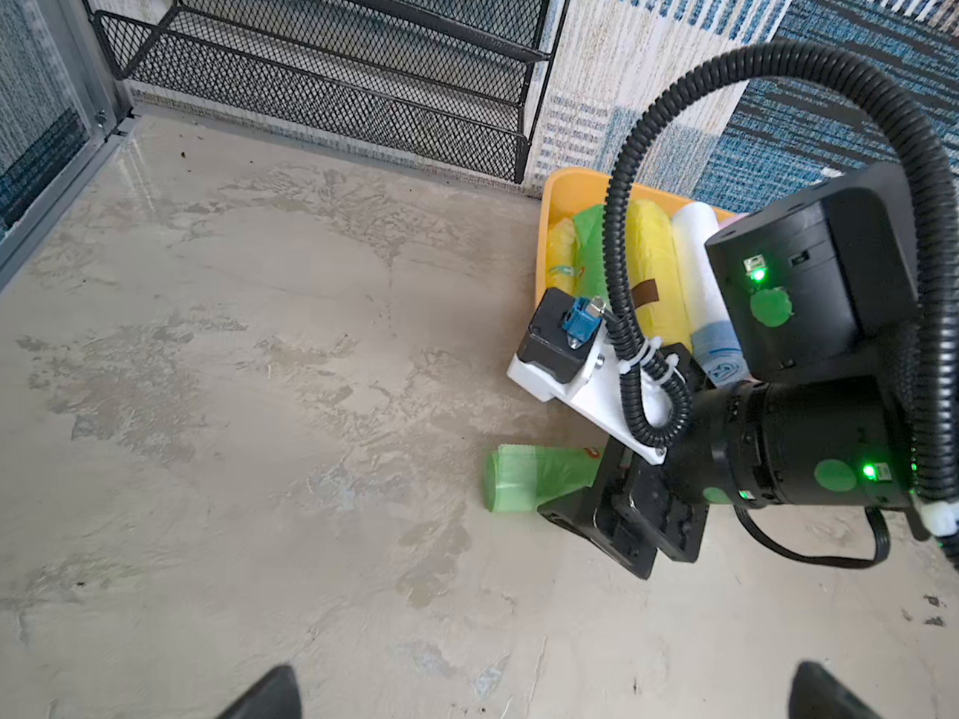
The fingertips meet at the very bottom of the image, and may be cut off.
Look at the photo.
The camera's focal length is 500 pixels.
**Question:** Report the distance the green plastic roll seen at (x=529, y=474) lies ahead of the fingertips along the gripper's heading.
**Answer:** That'd be 23.3 cm.

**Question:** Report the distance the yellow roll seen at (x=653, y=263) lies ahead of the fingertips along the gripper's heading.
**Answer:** That'd be 31.8 cm.

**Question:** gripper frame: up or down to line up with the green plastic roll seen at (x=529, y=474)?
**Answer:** Shift down.

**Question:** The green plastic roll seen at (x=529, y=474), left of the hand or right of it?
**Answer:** That's left.

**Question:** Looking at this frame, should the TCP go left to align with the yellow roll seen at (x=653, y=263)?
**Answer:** No.

